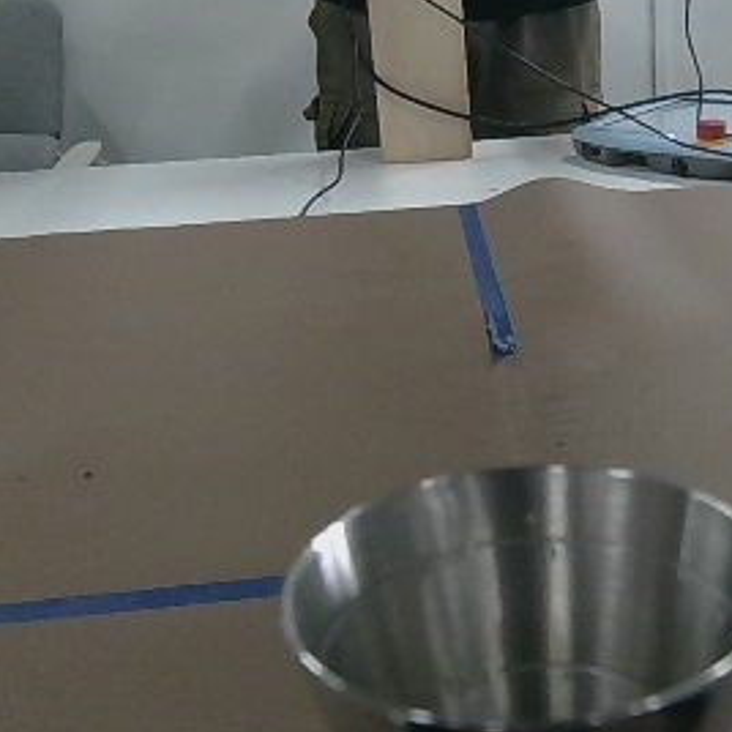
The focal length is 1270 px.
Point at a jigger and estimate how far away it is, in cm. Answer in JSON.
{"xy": [525, 643], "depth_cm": 14.7}
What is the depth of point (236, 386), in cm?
48.4
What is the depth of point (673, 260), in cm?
60.8
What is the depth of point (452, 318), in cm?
54.7
